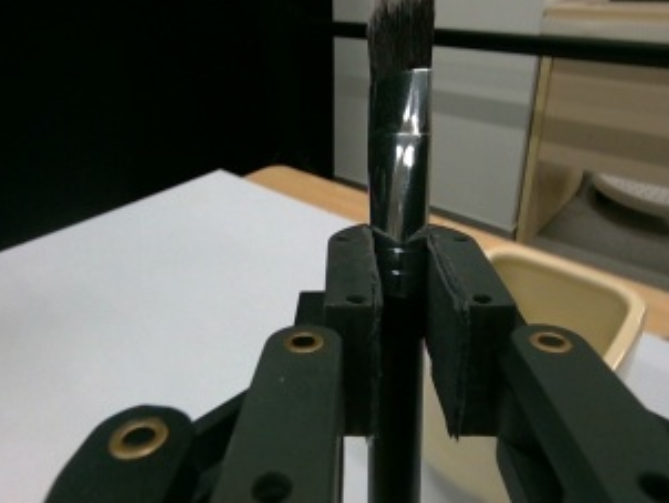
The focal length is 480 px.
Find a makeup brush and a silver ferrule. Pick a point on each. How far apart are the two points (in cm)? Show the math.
Makeup brush: pixel (399, 29), depth ≈ 8.2 cm
Silver ferrule: pixel (399, 94), depth ≈ 8.2 cm
Difference in the image plane ≈ 1.1 cm
Depth difference = 8.2 − 8.2 = 0.0 cm
Total distance = √(difference in the image plane² + depth difference²) = √(1.1² + 0.0²) = 1.1 cm
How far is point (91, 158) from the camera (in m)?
1.346
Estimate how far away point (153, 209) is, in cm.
55.8
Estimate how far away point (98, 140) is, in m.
1.343
